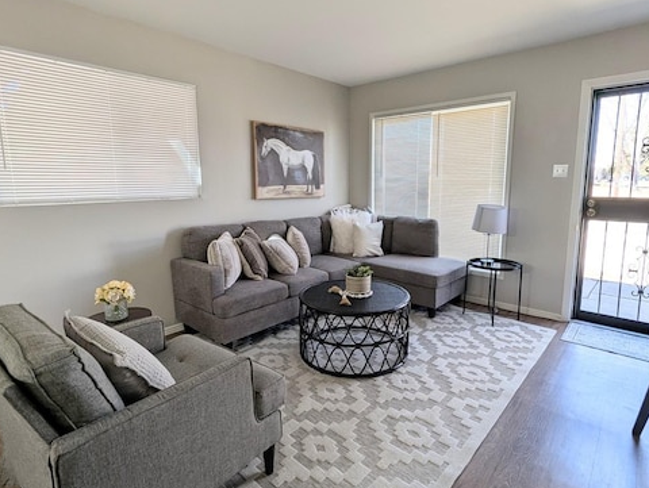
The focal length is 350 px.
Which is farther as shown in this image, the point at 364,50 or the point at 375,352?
the point at 364,50

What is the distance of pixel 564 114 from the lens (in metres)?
2.99

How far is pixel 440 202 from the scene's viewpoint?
3.96 metres

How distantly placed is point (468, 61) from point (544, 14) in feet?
3.48

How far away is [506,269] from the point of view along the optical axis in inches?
123

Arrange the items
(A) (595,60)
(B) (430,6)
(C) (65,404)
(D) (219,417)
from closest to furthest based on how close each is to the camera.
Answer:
(C) (65,404), (D) (219,417), (B) (430,6), (A) (595,60)

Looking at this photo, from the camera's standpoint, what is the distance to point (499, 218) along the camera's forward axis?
3.27 metres

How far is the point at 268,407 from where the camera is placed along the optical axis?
154 centimetres

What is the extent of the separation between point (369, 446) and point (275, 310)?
1382 mm

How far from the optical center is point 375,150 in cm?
442

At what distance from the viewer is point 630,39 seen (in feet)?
8.58

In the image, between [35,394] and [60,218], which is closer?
[35,394]

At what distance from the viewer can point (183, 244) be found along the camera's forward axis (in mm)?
3115

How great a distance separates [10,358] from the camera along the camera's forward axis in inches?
41.6

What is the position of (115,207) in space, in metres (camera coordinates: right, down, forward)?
(-1.61, -0.29, 2.73)

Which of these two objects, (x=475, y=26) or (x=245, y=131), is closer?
(x=475, y=26)

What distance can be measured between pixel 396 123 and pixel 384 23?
163 centimetres

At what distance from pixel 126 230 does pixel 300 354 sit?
168cm

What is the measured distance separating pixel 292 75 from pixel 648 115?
3.28m

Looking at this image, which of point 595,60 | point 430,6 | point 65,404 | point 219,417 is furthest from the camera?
point 595,60

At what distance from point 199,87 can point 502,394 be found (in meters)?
3.33

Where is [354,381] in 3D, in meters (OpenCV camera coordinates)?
(0.21, 0.90, 2.35)

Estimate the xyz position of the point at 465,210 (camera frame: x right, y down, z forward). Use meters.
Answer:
(1.55, -0.38, 3.77)
